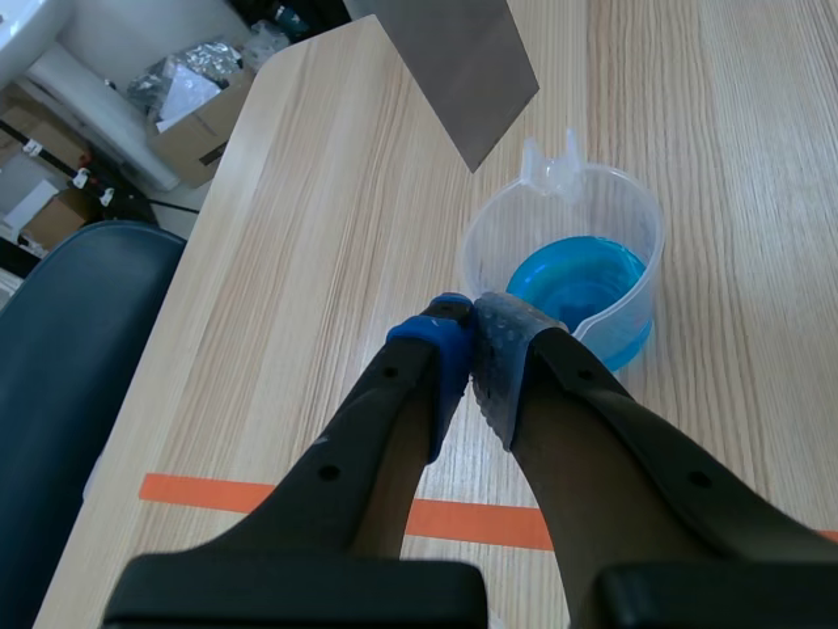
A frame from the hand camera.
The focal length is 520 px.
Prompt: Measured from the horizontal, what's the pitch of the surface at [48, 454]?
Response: 80°

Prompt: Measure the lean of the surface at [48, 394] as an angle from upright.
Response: 31°

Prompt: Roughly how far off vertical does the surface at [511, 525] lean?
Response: 89°

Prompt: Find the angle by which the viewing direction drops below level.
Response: 51°

